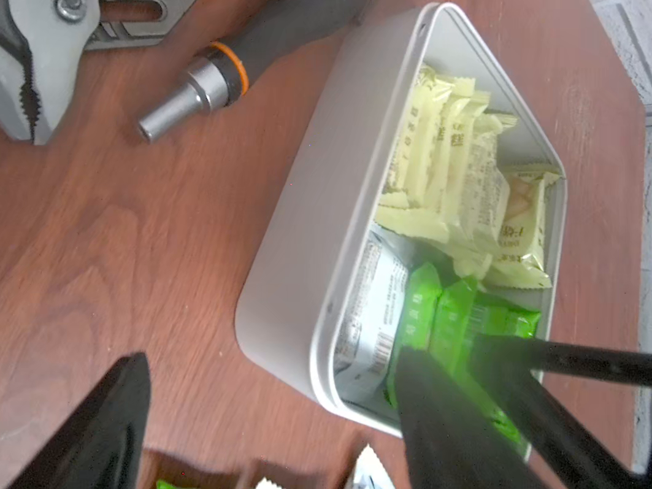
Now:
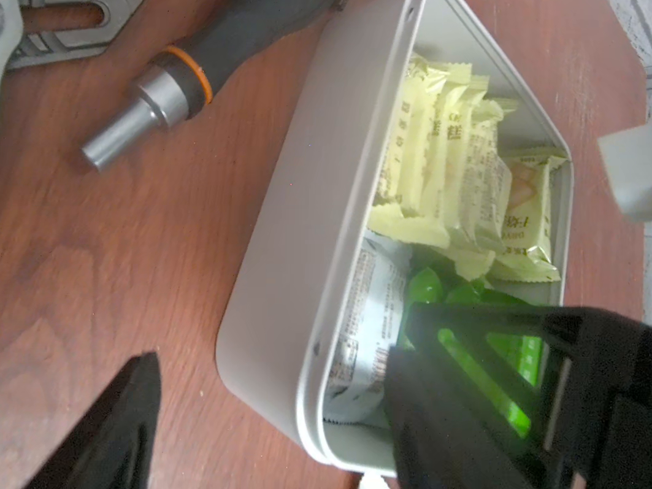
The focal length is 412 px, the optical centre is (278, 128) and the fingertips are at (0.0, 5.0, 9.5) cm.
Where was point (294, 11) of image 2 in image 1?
[320, 21]
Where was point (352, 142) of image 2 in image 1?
[365, 140]
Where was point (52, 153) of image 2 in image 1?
[111, 125]
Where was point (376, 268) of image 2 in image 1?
[380, 259]
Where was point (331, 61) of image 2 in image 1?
[349, 69]
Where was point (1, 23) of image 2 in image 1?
[84, 10]
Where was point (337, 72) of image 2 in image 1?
[354, 78]
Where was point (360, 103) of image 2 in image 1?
[374, 106]
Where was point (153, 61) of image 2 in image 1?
[199, 53]
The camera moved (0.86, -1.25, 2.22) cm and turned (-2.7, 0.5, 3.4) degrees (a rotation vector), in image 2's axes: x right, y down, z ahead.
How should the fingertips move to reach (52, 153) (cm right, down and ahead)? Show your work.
In image 1: (111, 125)
Lens distortion: small
With the camera's turn undone = (111, 125) rotated by (2.7, -0.5, -3.4) degrees = (106, 116)
Parallax in x = 106 - 52 = 54 px
Pixels from centre = 106 - 278 = -172 px
Depth = (focal length * move right - pixels from centre * move ahead) / parallax = (412 * 0.86 - (-172) * 2.22) / 54 = (354.32 - (-381.84)) / 54 = 736.16 / 54 = 13.6 cm
Right of the camera = (x - centre x) * depth / focal length = (52 - 278) * 13.6 / 412 = -7.5 cm
Down from the camera = (y - centre y) * depth / focal length = (153 - 128) * 13.6 / 412 = 0.8 cm
From the fingertips = (right, down, depth) - fingertips = (-7.5, 0.8, 13.6) - (0.0, 5.0, 9.5) = (-7.5, -4.2, 4.1) cm
If I closed now, would that point be between the fingertips? no
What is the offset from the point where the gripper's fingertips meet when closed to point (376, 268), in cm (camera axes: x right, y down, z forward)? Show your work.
In image 1: (380, 259)
Lens distortion: small
With the camera's turn undone = (380, 259) rotated by (2.7, -0.5, -3.4) degrees = (382, 232)
Parallax in y = 232 - 268 = -36 px
Pixels from centre = 232 - 128 = 104 px
Depth = (focal length * move down - pixels from centre * move ahead) / parallax = (412 * (-1.25) - 104 * 2.22) / (-36) = (-515 - 230.88) / (-36) = -745.88 / (-36) = 20.7 cm
Right of the camera ~ 4.9 cm
Down from the camera ~ 6.6 cm
From the fingertips = (right, down, depth) - fingertips = (4.9, 6.6, 20.7) - (0.0, 5.0, 9.5) = (4.9, 1.6, 11.2) cm
If I closed now, would that point be between the fingertips? no
